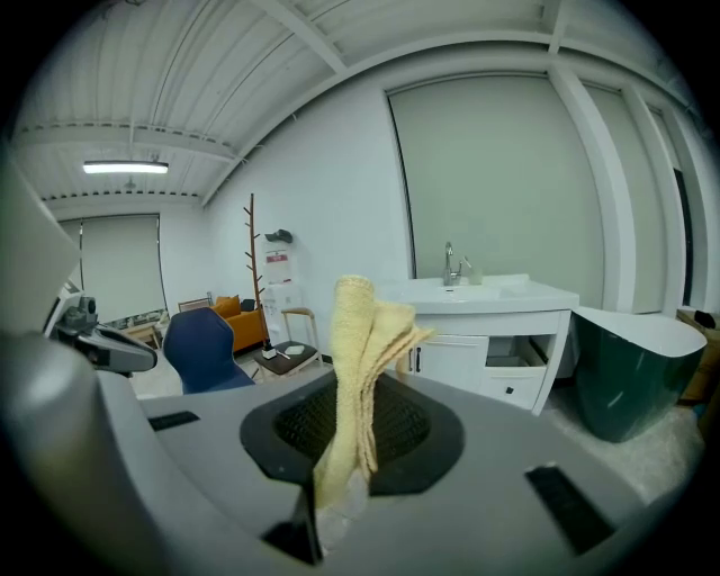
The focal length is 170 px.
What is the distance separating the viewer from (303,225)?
60.33 inches

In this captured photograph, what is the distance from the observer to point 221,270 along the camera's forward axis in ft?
8.62

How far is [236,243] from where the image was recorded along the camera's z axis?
7.233 feet

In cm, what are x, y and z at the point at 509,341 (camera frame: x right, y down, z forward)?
(83.8, 31.4, 75.9)

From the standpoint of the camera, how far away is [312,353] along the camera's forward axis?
42.49 inches

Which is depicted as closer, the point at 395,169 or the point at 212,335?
the point at 212,335

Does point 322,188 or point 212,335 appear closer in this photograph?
point 212,335

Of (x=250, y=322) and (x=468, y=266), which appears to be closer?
(x=468, y=266)

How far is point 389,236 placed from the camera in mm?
1176

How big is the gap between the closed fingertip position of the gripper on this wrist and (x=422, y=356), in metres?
0.70

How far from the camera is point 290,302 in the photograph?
5.108 ft

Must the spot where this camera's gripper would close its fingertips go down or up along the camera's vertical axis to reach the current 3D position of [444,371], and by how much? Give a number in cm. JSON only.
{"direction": "down", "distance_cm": 32.7}

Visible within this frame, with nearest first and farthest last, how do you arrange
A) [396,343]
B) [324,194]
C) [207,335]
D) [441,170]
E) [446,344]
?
[396,343], [446,344], [207,335], [441,170], [324,194]

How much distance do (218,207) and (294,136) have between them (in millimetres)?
2179

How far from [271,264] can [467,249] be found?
162.6 centimetres

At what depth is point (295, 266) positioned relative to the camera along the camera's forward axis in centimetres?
164.2

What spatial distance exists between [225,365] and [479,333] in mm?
1403

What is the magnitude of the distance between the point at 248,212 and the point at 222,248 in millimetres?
1869

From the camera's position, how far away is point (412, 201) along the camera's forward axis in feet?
3.86

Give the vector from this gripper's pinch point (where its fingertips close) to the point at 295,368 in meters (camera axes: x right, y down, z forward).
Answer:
(-0.392, 0.449, 0.832)

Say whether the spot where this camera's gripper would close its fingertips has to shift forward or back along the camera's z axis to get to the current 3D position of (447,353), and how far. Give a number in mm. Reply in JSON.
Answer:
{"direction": "forward", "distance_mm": 543}

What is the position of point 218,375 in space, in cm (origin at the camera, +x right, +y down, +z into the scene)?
(-86.2, 54.1, 78.3)

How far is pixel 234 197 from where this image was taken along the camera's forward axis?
214.2cm

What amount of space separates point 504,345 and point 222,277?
389.7 centimetres

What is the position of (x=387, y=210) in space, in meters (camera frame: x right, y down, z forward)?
(0.191, -0.540, 1.156)

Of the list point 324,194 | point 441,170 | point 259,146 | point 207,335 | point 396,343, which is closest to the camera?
point 396,343

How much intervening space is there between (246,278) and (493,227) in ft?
9.23
